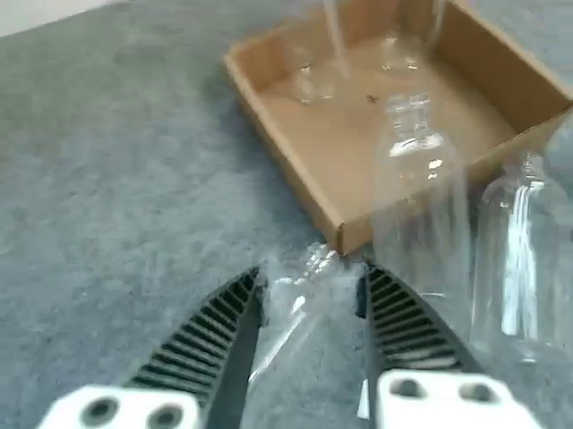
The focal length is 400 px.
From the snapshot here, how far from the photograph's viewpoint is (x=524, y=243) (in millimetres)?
225

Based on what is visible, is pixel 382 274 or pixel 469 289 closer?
pixel 382 274

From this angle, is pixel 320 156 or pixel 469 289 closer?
pixel 469 289

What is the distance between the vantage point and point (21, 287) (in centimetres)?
25.0

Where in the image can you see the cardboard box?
(295, 143)

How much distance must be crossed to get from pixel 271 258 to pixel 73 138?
7.16 inches

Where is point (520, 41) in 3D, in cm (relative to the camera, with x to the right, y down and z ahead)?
(17.1, -12.7, 29.5)

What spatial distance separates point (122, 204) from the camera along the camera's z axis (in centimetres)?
27.0

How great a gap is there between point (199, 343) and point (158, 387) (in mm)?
14

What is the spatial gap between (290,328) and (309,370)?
0.023 meters

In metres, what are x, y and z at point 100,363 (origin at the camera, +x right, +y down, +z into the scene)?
(-0.102, 0.082, 0.223)

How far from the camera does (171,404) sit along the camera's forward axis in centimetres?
7.4

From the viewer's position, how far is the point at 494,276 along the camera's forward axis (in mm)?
220

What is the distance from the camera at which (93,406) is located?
2.93 inches

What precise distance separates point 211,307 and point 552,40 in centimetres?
32.1

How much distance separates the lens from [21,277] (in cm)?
25.3

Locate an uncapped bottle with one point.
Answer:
[422, 196]

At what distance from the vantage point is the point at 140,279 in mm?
243

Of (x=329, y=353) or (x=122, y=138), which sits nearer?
(x=329, y=353)
